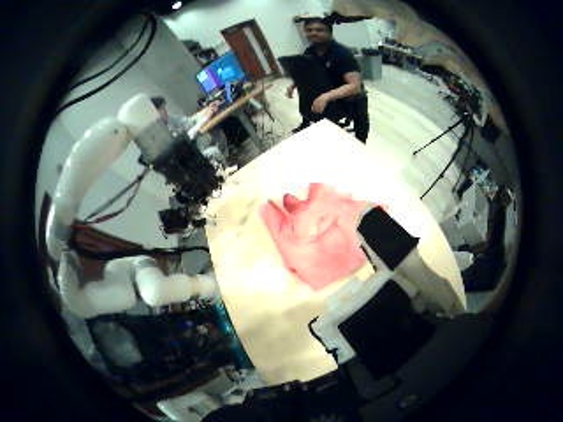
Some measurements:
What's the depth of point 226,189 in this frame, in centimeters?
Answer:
60.9 cm
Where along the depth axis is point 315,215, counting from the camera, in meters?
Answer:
0.353 m
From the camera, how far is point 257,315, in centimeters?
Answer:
34.8 cm
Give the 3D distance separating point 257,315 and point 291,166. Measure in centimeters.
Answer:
55.4 cm
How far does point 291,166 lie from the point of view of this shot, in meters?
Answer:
0.521 m
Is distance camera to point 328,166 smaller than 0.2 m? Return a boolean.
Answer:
false
